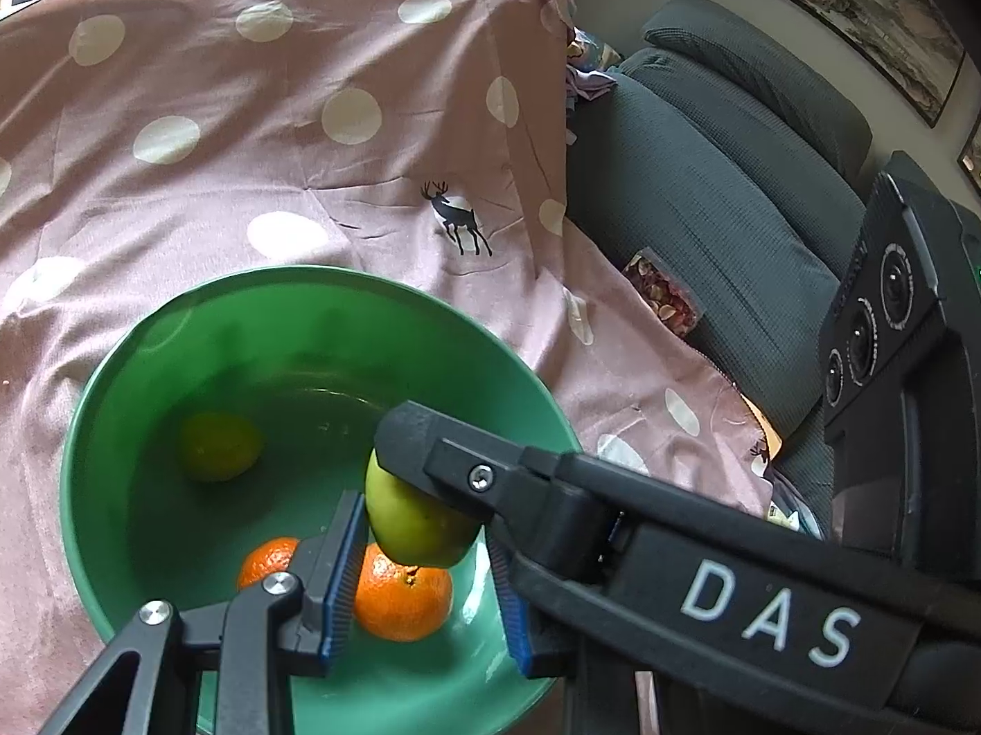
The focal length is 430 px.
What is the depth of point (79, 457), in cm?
9.7
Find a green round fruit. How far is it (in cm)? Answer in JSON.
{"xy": [416, 530], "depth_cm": 10.1}
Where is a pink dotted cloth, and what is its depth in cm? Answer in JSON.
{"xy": [112, 149], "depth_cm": 25.0}
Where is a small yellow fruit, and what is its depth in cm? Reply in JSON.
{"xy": [216, 446], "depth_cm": 16.7}
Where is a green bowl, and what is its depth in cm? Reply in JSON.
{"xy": [309, 352], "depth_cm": 21.9}
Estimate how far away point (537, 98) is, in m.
0.437
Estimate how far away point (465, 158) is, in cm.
42.5
